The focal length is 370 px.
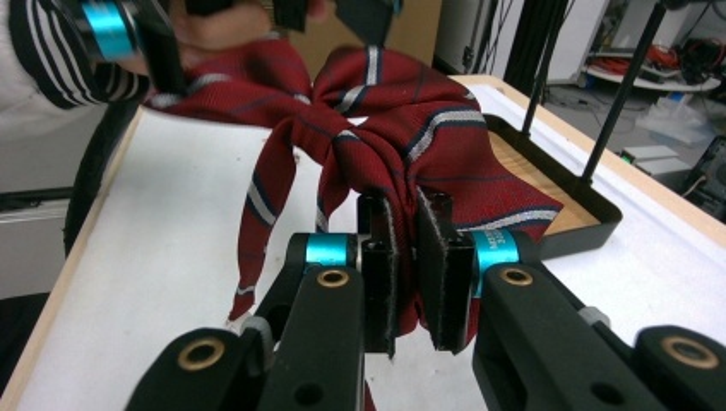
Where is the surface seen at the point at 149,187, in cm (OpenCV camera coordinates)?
(-20.2, -1.6, 35.0)

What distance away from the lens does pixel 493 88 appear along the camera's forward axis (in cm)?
64.3

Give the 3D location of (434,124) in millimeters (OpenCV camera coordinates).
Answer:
(22, -25, 117)

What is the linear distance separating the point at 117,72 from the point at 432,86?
23.4 cm

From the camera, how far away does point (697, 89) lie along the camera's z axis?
7.208 feet

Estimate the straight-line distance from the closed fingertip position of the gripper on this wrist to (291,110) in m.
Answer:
0.052

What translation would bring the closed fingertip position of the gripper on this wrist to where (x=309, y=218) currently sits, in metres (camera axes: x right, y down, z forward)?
(-0.055, 0.005, 0.208)

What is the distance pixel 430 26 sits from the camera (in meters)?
1.779

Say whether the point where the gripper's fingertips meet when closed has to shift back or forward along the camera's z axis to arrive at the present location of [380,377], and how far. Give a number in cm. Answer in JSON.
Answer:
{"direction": "forward", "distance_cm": 10.0}

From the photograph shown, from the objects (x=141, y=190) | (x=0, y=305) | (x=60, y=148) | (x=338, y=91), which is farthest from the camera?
(x=60, y=148)

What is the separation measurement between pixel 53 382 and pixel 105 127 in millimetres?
277

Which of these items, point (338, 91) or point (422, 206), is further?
point (338, 91)

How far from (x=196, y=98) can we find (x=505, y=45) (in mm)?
1381

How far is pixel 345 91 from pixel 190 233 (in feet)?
0.743

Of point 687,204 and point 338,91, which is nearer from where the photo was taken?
point 338,91

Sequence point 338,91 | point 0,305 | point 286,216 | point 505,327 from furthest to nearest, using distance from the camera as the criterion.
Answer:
point 0,305, point 286,216, point 338,91, point 505,327

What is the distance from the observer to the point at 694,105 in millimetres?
2255

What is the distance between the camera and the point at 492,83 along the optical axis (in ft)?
2.187

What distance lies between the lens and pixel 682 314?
25.7 centimetres

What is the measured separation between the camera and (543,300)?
0.062m

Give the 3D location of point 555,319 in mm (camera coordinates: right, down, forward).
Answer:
(30, 18, 57)

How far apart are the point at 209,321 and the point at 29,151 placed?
1.840 m

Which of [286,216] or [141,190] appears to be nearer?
[286,216]

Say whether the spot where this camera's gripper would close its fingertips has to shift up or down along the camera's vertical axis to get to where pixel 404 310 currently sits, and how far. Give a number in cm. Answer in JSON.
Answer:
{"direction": "down", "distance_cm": 2.0}

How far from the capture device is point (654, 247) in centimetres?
31.0

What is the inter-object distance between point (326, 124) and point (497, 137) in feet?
1.192

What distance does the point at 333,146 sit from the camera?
0.109 metres
